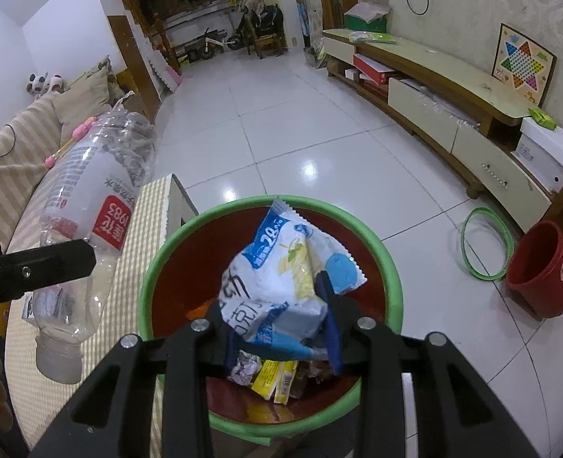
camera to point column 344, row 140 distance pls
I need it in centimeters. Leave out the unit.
108

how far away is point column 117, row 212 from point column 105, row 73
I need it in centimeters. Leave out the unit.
186

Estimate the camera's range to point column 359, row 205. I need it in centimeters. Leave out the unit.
84

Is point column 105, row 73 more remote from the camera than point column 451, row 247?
yes

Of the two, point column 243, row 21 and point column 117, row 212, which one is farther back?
point column 243, row 21

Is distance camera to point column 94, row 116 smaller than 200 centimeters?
yes

